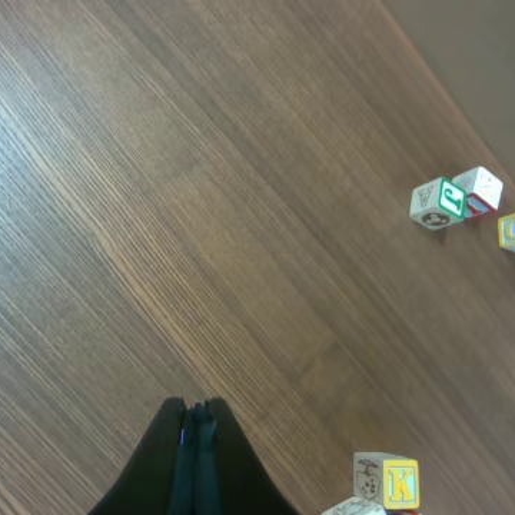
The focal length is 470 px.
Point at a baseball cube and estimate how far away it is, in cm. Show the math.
Position in the image: (481, 185)
Endpoints: (473, 170), (489, 212)
Apparent size = √((489 − 473)² + (212 − 170)²) = 45 px
Actual size ≈ 4.0 cm
Depth = focal length × actual size ÷ apparent size = 470 × 4.0 ÷ 45 = 41.8 cm
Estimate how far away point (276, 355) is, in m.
0.322
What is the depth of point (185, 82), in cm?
34.6
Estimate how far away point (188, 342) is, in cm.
30.0
